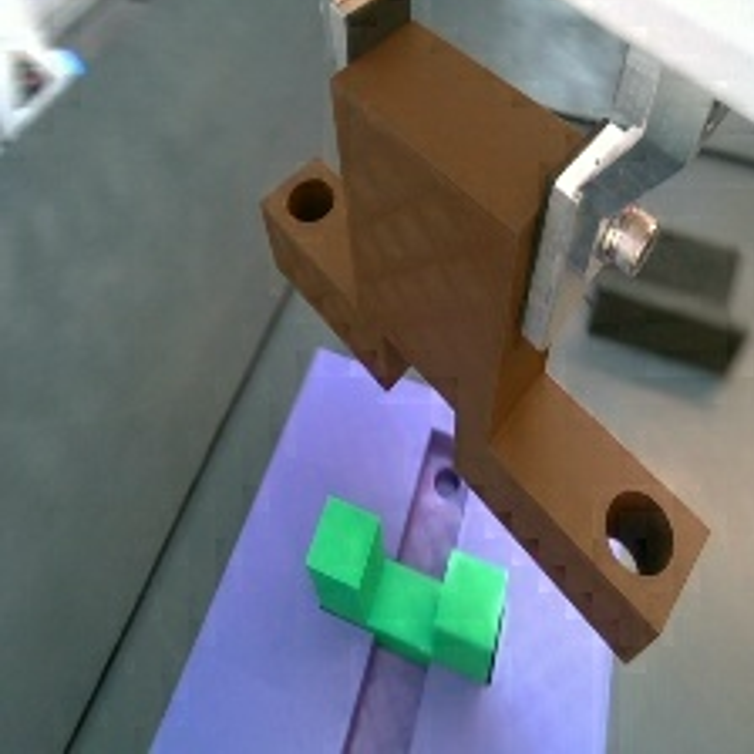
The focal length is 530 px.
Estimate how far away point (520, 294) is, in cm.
13.6
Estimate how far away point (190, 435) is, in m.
0.407
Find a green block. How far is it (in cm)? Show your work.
Pixel: (472, 607)
Endpoints: (440, 611), (499, 623)
Size in the image = √((499 - 440)² + (623 - 611)²) = 60 px
True size ≈ 2.9 cm
Distance = focal length × true size / size in the image = 530 × 2.9 / 60 = 25.6 cm
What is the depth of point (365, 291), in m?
0.192
